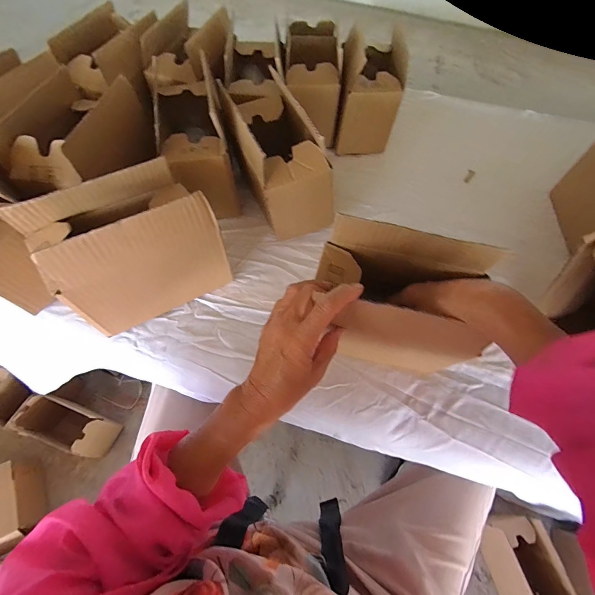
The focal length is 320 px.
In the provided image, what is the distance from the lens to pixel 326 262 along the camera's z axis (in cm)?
34.4

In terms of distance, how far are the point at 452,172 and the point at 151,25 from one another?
1.866 feet

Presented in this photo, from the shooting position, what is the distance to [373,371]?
1.345ft

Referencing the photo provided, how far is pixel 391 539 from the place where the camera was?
0.418 metres

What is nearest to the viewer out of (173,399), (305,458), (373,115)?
(173,399)

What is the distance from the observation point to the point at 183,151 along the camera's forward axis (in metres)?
0.416

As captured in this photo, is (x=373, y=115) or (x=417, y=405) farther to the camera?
(x=373, y=115)

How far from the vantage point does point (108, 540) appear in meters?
0.247

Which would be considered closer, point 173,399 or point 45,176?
point 45,176

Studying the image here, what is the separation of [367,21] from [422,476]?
2680 millimetres

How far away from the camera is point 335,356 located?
414 millimetres

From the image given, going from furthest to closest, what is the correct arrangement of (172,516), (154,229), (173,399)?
1. (173,399)
2. (154,229)
3. (172,516)

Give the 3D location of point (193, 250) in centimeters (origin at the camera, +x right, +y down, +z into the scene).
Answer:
(-11.9, -5.4, 36.6)

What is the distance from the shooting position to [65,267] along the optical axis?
30.3cm

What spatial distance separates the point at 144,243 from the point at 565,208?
0.657 meters

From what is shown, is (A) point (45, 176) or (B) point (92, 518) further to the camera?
(A) point (45, 176)

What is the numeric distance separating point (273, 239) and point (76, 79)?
38.5cm

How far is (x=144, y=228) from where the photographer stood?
0.315m

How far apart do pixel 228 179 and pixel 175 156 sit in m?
0.076

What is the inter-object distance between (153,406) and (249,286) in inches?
10.03

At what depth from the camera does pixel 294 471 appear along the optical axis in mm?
915

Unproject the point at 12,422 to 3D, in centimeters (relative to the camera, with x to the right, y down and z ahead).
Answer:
(-72.2, 31.8, 81.0)

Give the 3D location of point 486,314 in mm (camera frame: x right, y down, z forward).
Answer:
(150, 14, 255)
